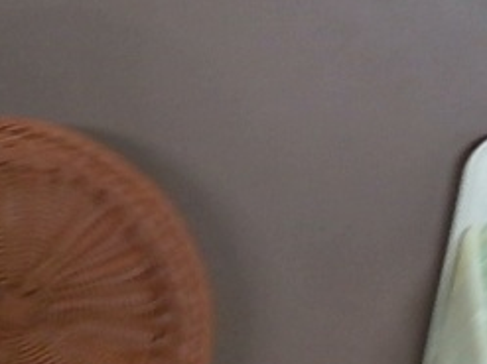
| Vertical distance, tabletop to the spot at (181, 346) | 4 centimetres |
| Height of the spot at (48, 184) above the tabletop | 2 centimetres |
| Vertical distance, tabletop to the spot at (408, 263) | 0 centimetres |
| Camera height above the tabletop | 56 centimetres |
